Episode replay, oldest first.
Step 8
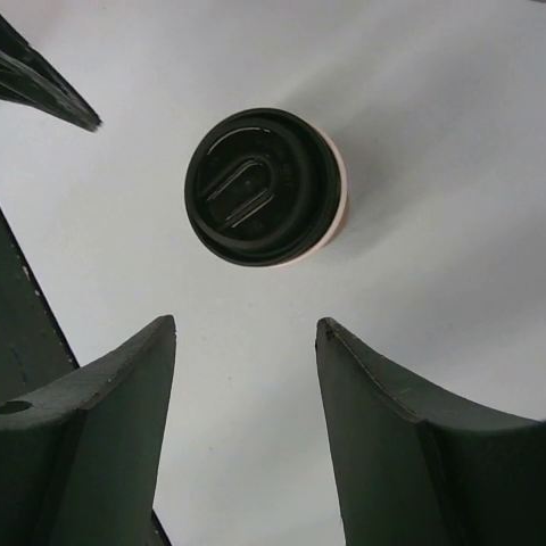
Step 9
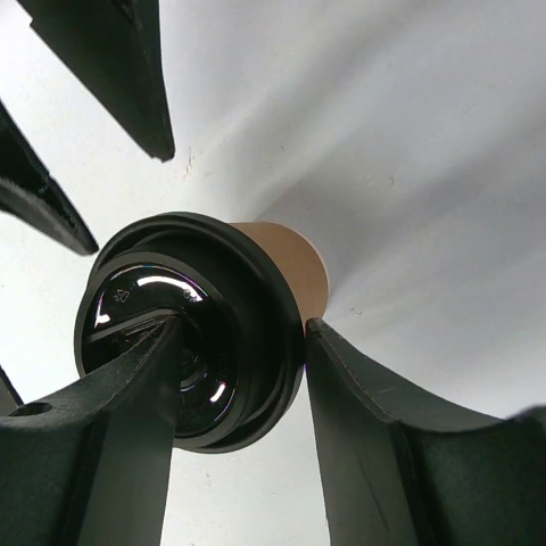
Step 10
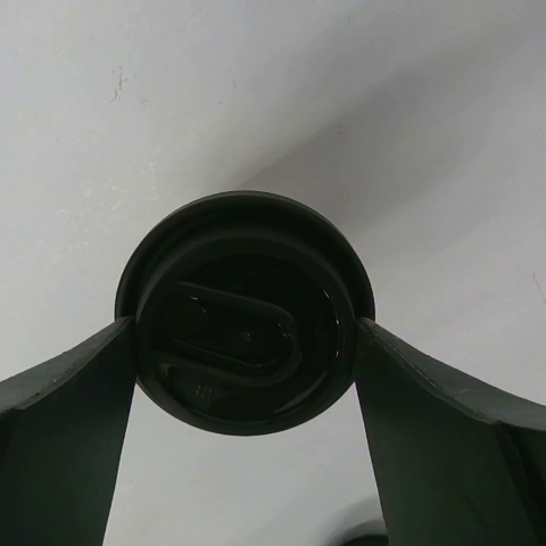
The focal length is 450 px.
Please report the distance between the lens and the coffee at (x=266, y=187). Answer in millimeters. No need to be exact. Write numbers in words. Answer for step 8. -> two hundred forty millimetres
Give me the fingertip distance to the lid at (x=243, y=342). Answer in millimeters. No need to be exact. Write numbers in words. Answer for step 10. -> six millimetres
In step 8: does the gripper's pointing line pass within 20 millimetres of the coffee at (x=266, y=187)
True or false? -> false
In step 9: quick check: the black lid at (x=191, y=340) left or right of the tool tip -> left
